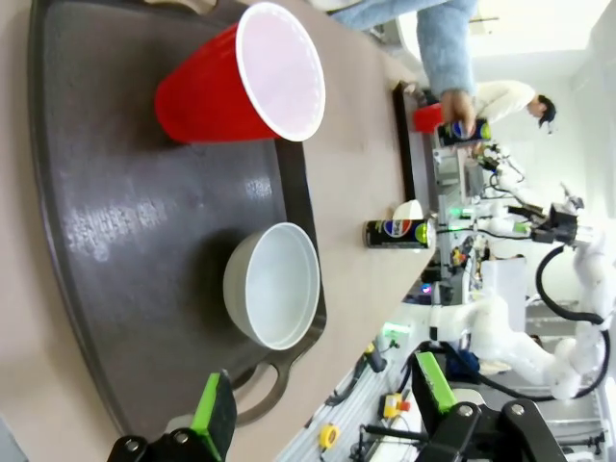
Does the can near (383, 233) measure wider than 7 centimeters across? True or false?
false

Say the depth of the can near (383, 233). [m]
0.586 meters

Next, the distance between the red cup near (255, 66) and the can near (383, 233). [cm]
40.4 centimeters

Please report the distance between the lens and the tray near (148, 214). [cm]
24.2 centimeters

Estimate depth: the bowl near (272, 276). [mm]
353 millimeters

